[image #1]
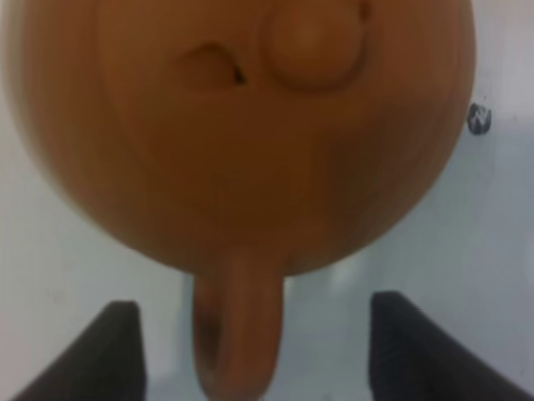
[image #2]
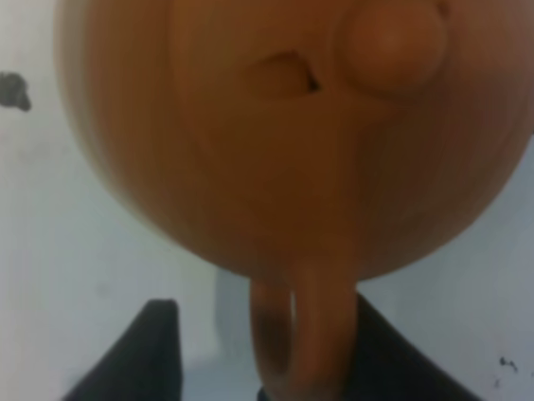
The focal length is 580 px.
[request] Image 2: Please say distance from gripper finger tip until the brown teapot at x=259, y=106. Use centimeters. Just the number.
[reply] 5.4
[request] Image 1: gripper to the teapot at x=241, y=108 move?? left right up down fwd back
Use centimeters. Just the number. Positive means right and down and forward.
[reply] -0.2, -5.0, -1.7
